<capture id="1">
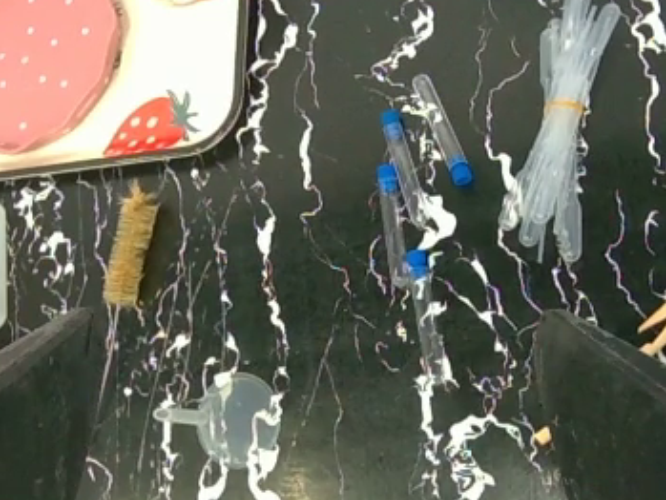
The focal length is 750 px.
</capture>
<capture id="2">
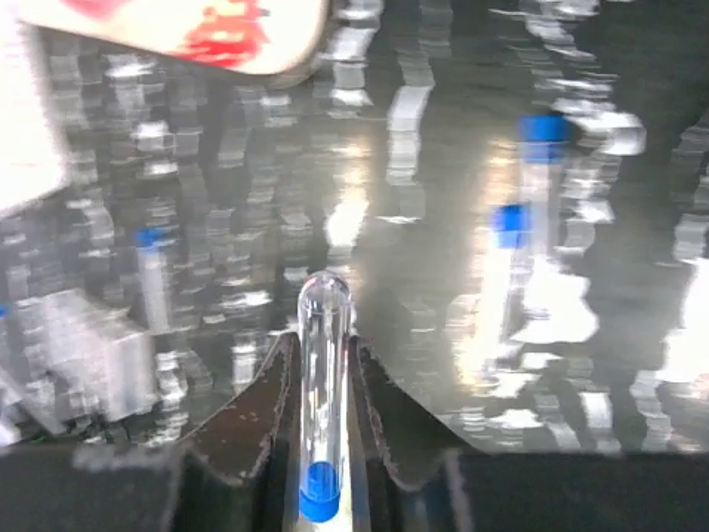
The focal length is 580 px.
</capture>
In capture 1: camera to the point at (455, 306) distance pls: approx. 48.9 cm
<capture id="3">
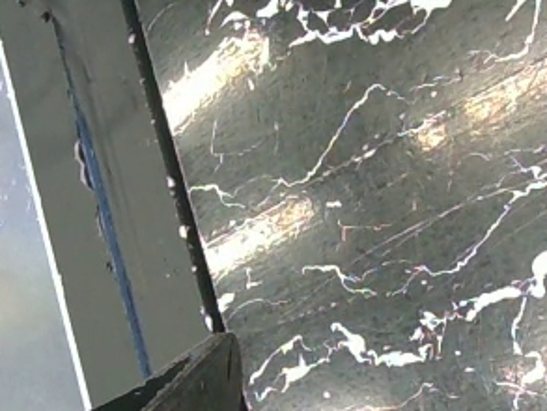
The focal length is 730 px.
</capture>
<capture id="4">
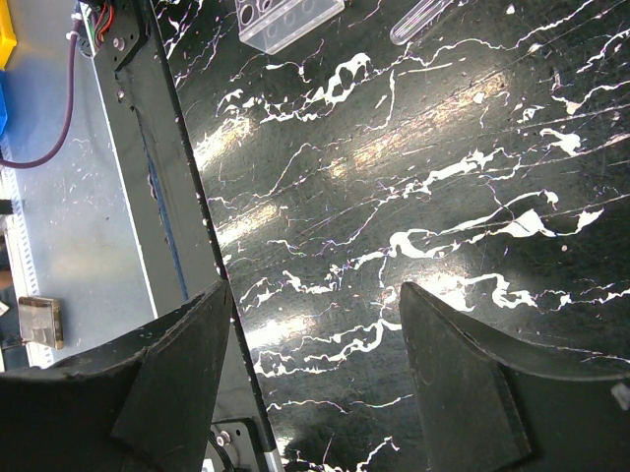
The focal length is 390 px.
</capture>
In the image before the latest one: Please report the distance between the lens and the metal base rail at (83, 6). approx. 45.8 cm
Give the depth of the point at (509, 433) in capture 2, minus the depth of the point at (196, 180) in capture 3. -10.6 cm
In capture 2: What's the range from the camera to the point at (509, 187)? approx. 25.8 cm
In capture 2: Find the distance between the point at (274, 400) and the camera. approx. 9.6 cm
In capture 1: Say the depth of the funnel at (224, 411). approx. 52.6 cm
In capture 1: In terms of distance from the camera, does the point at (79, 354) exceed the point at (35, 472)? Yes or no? yes
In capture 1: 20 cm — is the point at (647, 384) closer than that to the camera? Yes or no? yes
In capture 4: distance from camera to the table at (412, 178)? approx. 25.5 cm
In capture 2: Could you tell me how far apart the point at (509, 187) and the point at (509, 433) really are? approx. 12.1 cm
